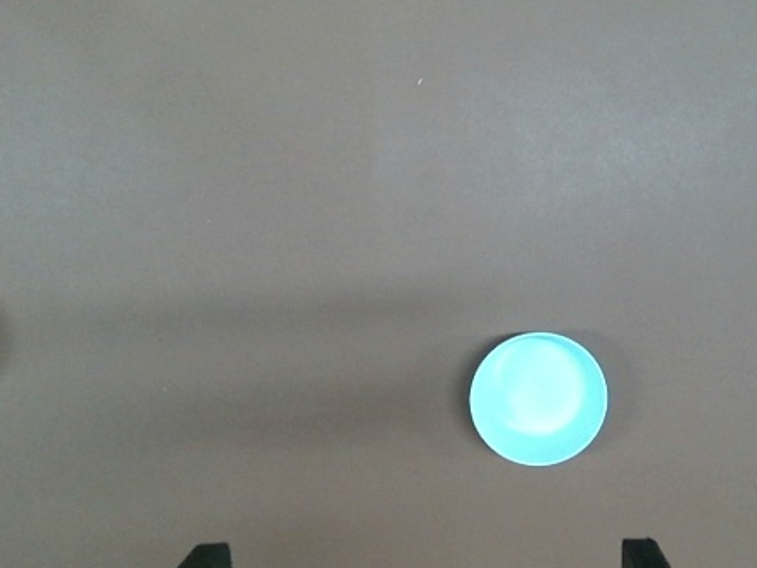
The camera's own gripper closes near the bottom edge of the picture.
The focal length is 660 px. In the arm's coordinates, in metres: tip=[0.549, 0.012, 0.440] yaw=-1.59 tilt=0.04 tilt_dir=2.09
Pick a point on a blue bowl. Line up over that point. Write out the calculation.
Blue bowl: pixel (537, 386)
Where the gripper would land: (472, 309)
Offset right in the image ≈ 0.058 m
Offset up in the image ≈ -0.070 m
Image right, in the arm's axes = (cos(yaw), sin(yaw)) = (cos(-1.59), sin(-1.59)) = (-0.019, -1.000)
Image up, in the arm's axes = (-sin(yaw), cos(yaw)) = (1.000, -0.019)
Move = offset right × image right + offset up × image up = 0.058 × (-0.019, -1.000) + (-0.070) × (1.000, -0.019) = (-0.071, -0.057) m
Goal = tip + move = (0.549, 0.012) + (-0.071, -0.057) = (0.478, -0.045) m
Length of the move = √((-0.071)² + (-0.057)²) = 0.091 m
Lined up already (within 0.02 m)? 0.091 ≥ 0.02, so no
